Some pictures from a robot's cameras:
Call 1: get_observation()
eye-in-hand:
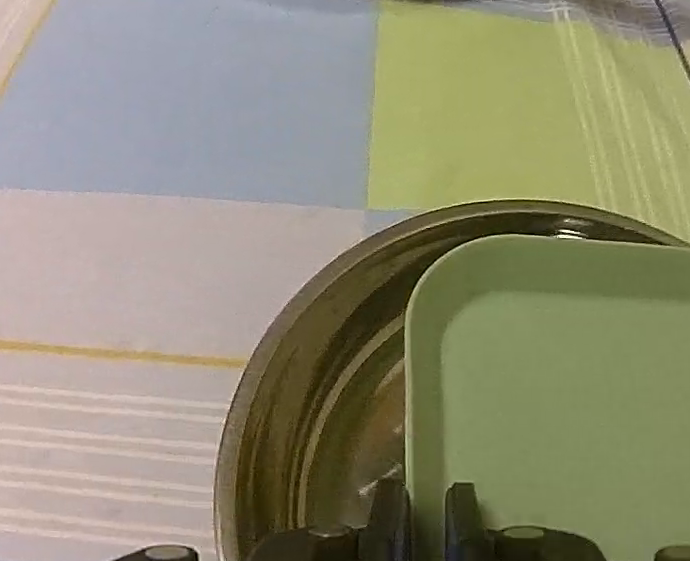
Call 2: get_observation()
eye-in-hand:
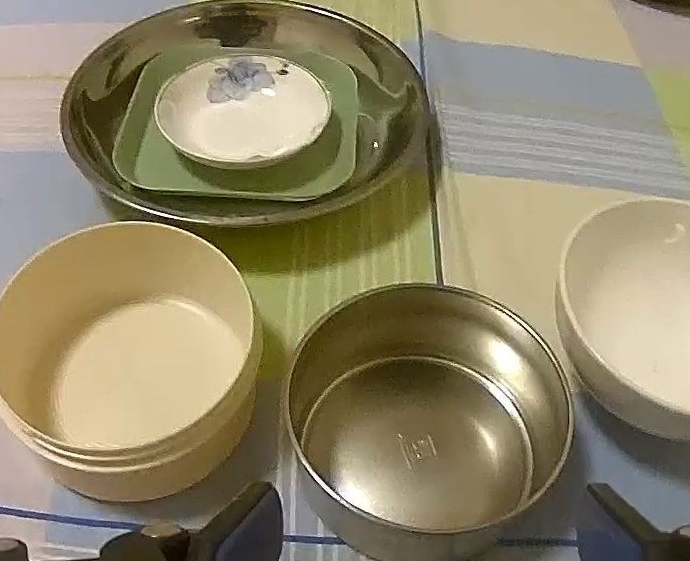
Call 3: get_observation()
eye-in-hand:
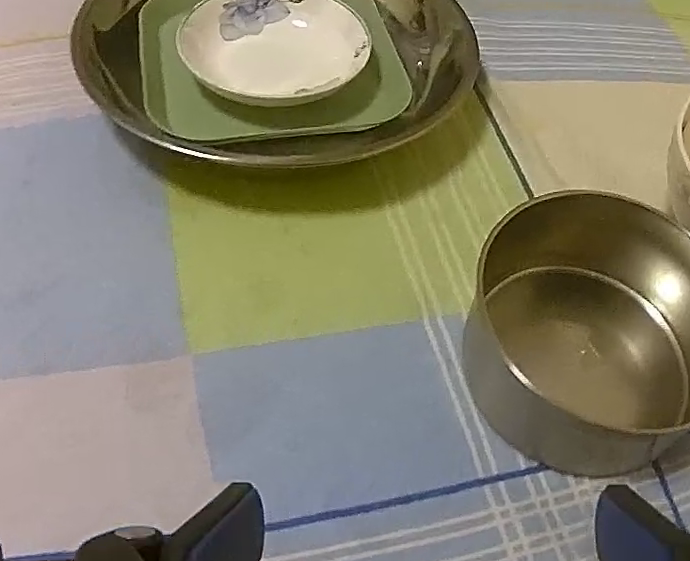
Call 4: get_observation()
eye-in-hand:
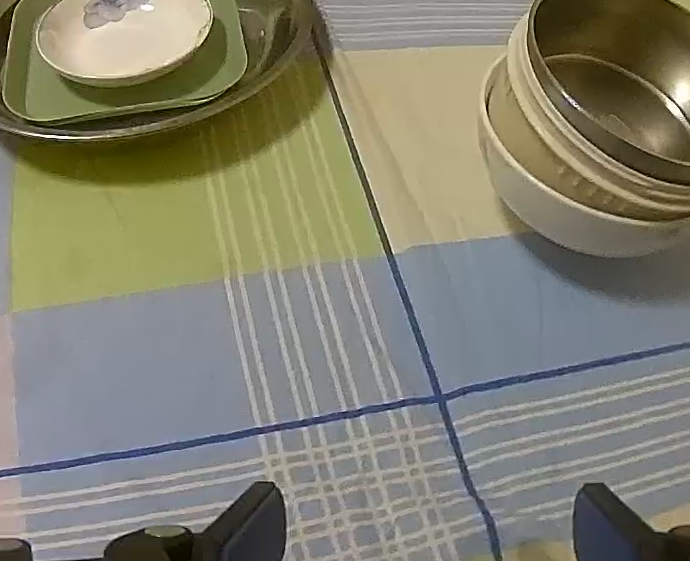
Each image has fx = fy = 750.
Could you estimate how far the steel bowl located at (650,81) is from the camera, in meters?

0.335 metres

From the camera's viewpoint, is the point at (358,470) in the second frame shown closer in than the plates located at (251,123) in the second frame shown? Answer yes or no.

Yes

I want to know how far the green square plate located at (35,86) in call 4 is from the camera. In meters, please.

0.380 metres

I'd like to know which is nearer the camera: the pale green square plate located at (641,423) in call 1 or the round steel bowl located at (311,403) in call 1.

The pale green square plate

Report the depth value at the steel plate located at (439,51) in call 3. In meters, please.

0.384 metres

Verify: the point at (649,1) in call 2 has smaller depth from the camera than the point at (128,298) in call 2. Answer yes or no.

No

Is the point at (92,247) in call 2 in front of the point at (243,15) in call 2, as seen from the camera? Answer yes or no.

Yes

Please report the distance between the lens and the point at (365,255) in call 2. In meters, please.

0.387 metres

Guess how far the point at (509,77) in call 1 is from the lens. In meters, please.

0.342 metres

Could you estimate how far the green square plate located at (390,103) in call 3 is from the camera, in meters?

0.376 metres

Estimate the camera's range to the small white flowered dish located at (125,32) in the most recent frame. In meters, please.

0.410 metres

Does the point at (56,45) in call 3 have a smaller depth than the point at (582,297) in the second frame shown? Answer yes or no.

No

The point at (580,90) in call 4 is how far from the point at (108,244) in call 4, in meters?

0.230 metres

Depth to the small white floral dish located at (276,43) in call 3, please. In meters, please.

0.397 metres

